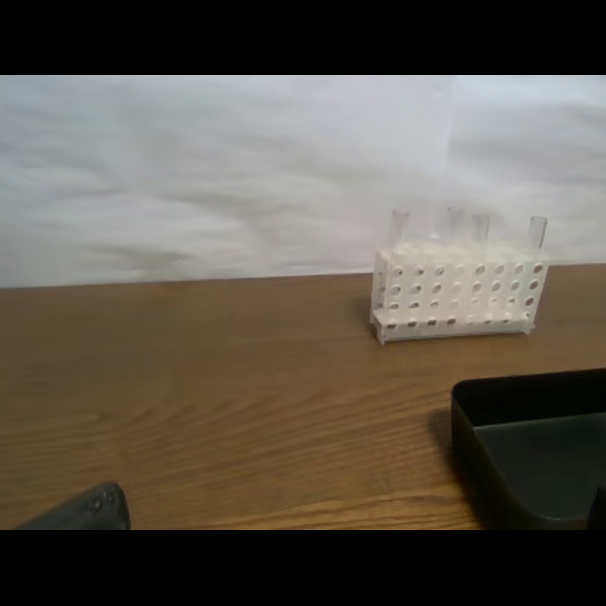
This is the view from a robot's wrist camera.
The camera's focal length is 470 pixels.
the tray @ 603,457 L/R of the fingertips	right
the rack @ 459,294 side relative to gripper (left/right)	right
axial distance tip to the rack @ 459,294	390 mm
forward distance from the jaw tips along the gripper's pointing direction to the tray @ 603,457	216 mm
